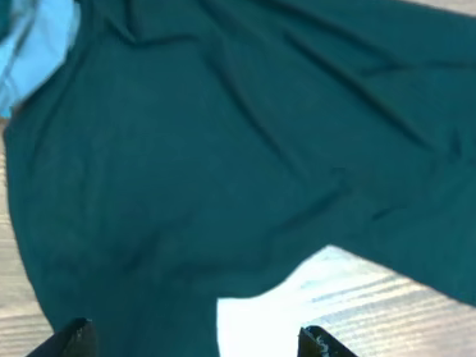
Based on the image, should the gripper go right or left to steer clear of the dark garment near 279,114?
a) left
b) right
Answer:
a)
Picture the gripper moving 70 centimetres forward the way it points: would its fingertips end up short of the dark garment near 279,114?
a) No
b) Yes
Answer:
a)
